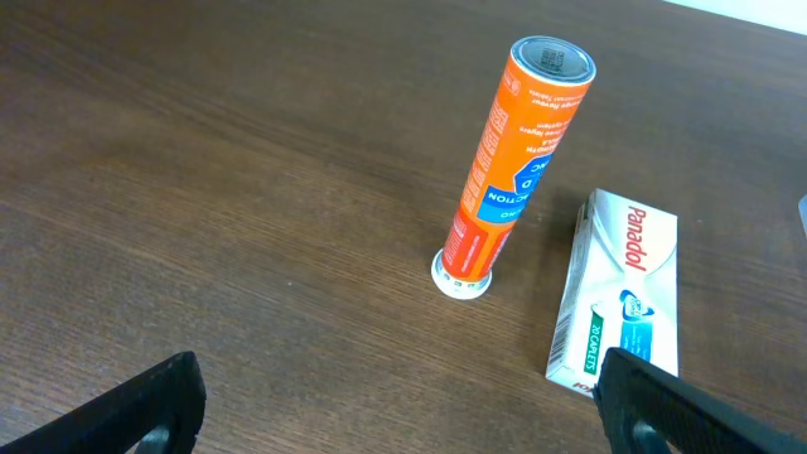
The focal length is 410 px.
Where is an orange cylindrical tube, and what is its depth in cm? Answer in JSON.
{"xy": [550, 69], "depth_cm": 13.0}
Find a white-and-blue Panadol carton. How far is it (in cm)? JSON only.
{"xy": [618, 304], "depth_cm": 20.7}
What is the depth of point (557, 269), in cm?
24.9
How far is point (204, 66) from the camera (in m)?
0.331
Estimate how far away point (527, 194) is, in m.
0.169
